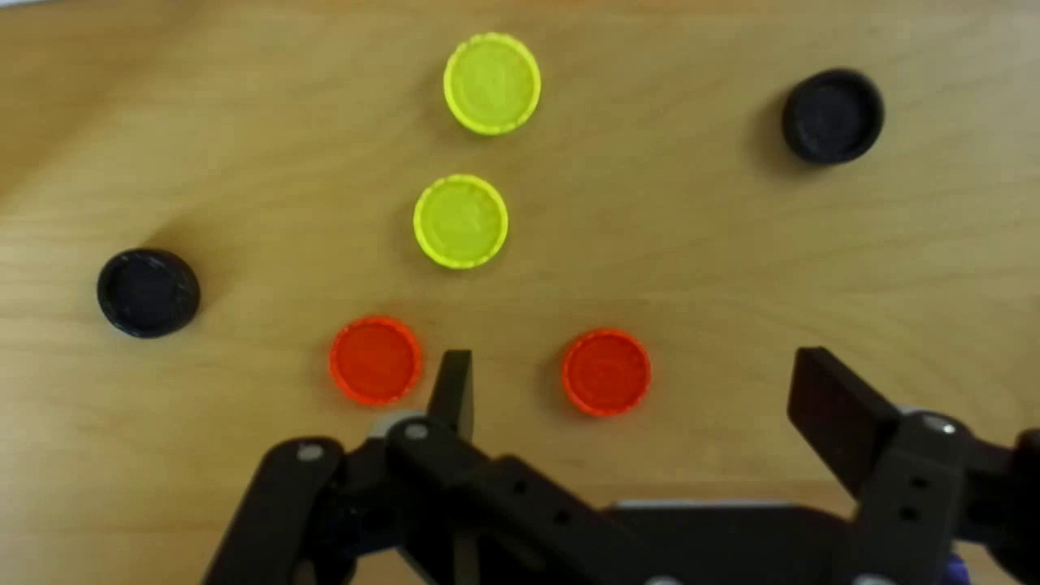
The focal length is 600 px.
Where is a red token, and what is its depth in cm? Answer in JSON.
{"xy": [604, 362], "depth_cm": 21.4}
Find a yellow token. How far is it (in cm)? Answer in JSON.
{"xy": [492, 78], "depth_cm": 20.2}
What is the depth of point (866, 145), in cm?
20.2
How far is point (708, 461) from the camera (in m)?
0.223
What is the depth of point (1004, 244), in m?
0.215
